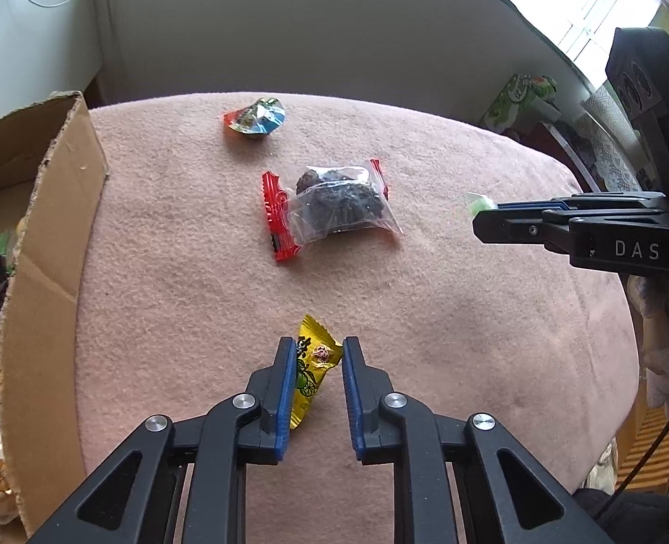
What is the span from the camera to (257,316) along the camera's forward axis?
0.452ft

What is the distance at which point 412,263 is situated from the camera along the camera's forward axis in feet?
0.58

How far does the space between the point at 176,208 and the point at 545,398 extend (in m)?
0.29

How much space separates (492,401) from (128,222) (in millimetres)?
247

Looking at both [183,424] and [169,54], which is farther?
[169,54]

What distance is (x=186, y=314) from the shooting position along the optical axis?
12.7cm

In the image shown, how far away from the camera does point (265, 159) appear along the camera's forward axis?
7.00 inches

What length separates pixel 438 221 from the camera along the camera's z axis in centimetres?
20.0

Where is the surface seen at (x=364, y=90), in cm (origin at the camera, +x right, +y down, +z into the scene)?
(8.5, -48.0, 65.8)

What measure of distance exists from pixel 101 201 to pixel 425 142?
0.26 meters

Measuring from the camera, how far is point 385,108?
0.798 feet

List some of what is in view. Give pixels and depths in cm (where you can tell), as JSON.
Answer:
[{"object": "yellow candy", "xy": [311, 373], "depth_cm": 11.6}, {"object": "pink cloth-covered worktop", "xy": [466, 335], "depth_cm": 16.8}, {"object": "cardboard box", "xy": [56, 241]}]

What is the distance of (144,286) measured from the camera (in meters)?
0.12

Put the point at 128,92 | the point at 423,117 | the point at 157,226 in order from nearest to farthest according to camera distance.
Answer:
the point at 157,226
the point at 423,117
the point at 128,92

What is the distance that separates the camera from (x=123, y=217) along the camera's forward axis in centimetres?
13.5

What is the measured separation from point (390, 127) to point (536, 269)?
18.4 cm

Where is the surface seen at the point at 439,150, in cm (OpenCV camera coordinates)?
(9.8, -11.2, 23.9)

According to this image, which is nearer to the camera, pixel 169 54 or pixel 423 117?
pixel 423 117
